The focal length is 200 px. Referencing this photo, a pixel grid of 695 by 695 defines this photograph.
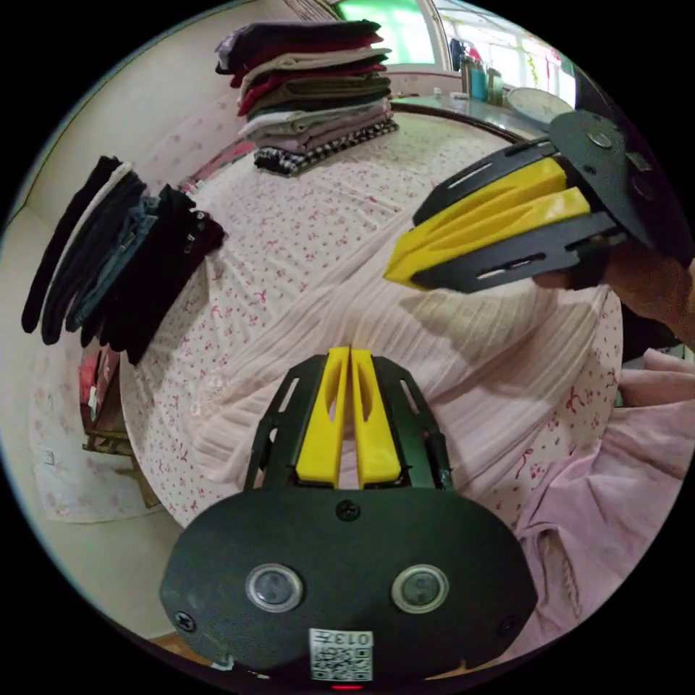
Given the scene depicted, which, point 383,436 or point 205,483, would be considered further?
point 205,483

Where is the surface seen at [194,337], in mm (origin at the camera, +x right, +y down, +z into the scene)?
(-263, -24, 285)

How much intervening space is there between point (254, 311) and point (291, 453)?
245 mm

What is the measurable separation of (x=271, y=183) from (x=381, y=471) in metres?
0.596

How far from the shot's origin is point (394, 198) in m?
0.264

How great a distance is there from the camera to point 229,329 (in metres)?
0.266

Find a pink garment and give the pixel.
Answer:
(615,492)

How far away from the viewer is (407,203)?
0.255 meters

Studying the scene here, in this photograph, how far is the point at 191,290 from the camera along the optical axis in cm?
32.7

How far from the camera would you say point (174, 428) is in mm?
249

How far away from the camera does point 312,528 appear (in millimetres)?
41

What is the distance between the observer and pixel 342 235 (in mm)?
264

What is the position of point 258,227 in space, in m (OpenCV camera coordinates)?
(-0.176, -0.238, 0.325)

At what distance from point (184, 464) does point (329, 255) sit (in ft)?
1.275

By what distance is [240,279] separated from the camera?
0.291 m

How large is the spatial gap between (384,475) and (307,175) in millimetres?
535

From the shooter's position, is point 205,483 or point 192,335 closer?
point 205,483

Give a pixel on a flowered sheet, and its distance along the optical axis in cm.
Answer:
(289,239), 28.9 cm

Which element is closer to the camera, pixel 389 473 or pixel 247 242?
pixel 389 473
